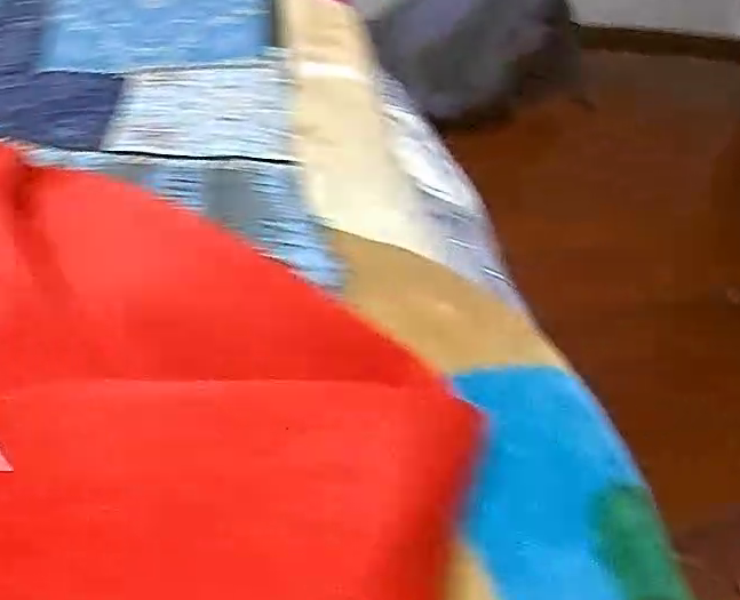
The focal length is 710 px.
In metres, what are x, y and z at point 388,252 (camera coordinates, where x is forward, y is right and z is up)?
(0.330, 0.009, 0.023)

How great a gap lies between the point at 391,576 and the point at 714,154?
1551 mm

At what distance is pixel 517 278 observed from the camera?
1099 mm

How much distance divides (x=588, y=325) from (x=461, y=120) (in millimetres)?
509

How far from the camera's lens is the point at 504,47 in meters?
1.284

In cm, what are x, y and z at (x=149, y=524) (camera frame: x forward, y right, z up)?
(17.1, -5.8, -5.8)

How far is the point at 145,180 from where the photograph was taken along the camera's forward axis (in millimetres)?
389

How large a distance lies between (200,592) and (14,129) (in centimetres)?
38.5

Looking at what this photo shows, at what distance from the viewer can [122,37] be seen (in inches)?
22.06

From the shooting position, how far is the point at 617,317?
105.7 centimetres

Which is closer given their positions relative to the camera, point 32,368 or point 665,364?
point 32,368

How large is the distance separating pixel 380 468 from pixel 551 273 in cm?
96.9

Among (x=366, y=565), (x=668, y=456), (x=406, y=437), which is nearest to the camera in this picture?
(x=366, y=565)

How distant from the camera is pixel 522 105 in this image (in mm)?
1469

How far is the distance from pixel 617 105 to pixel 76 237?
151.4cm

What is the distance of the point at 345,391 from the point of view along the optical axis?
0.686 feet

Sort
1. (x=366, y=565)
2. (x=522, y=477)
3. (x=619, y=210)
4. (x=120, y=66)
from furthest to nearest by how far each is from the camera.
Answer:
(x=619, y=210), (x=120, y=66), (x=522, y=477), (x=366, y=565)

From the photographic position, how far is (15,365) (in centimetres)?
21.3

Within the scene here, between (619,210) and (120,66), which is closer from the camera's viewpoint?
(120,66)

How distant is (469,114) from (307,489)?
1244 mm

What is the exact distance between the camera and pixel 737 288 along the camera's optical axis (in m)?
1.136

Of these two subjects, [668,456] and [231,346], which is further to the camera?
[668,456]

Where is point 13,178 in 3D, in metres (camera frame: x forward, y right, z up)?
(0.264, -0.144, 0.057)
